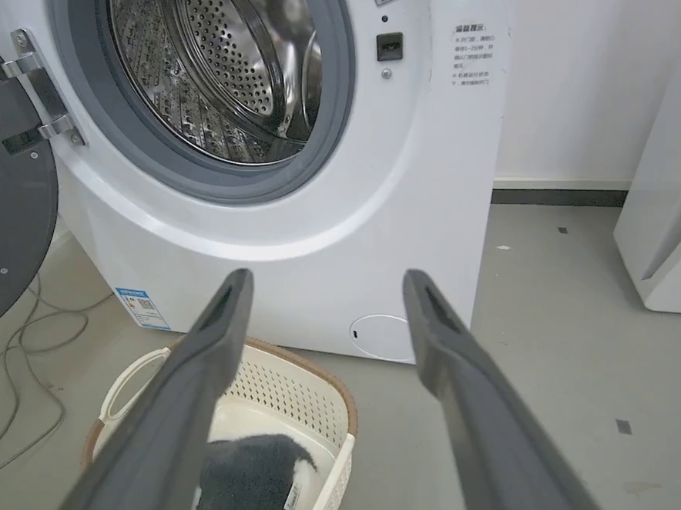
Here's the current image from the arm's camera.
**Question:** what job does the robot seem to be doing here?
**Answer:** moving laundry between basket and washer

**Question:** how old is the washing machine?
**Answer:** Can't tell its age from the photo.

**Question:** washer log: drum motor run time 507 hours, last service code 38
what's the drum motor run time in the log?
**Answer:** 507 hours

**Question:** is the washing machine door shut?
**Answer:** No, it's swung open to the left.

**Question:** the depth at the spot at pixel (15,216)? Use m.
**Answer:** 0.437m.

